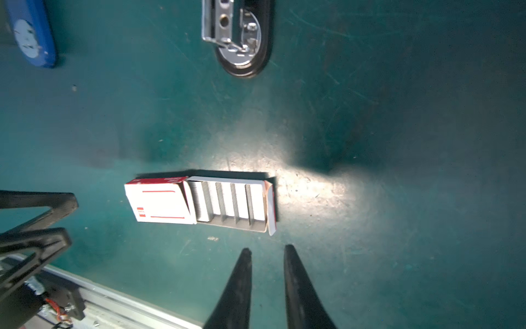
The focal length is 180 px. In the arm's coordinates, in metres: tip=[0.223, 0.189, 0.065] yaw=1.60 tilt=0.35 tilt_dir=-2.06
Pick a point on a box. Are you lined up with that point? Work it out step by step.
Box: at (227, 202)
Spot straight below the gripper: (283, 199)
Offset right in the image ≈ -0.047 m
Offset up in the image ≈ -0.010 m
Image right, in the arm's axes = (cos(yaw), sin(yaw)) = (cos(1.60), sin(1.60)) = (-0.029, 1.000)
Image up, in the arm's axes = (-sin(yaw), cos(yaw)) = (-1.000, -0.029)
Move = offset right × image right + offset up × image up = -0.047 × (-0.029, 1.000) + (-0.010) × (-1.000, -0.029) = (0.011, -0.047) m
New position = tip + move = (0.223, 0.189) + (0.011, -0.047) = (0.234, 0.142) m
Length of the move = √(0.011² + (-0.047)²) = 0.048 m
Lined up (within 0.02 m)? 0.048 ≥ 0.02, so no
